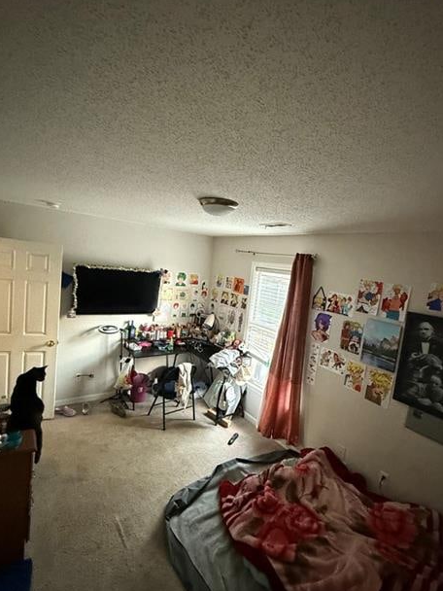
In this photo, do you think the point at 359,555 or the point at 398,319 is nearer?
the point at 359,555

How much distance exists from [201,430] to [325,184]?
3055mm

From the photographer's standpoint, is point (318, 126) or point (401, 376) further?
point (401, 376)

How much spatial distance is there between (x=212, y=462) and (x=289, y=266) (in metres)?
2.16

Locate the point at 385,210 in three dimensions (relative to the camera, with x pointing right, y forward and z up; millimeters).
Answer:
(962, 1822, 497)

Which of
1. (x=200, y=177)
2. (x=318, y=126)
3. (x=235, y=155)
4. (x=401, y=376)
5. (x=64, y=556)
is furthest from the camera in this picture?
(x=401, y=376)

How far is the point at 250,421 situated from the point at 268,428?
49 cm

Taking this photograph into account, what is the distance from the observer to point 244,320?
4.12m

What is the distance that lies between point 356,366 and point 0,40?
2863 millimetres

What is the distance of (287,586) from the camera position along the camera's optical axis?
1.68 meters

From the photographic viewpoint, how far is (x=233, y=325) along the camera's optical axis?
4.30m

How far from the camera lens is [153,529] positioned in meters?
2.21

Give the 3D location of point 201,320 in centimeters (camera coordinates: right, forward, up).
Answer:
(-29, 470, -38)

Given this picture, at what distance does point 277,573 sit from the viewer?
5.74 feet

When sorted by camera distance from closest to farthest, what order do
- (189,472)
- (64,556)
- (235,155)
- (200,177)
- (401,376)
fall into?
(235,155)
(200,177)
(64,556)
(401,376)
(189,472)

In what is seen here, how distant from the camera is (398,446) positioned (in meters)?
2.35

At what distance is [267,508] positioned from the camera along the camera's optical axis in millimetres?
2185

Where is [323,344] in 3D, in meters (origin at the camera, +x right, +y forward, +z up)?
(0.99, 3.02, -0.48)

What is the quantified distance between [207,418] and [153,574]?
201 cm

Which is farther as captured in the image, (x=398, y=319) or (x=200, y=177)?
(x=398, y=319)

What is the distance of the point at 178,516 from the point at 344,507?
1201 millimetres

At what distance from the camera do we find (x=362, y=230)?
2.64 meters

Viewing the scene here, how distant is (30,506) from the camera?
6.84 feet
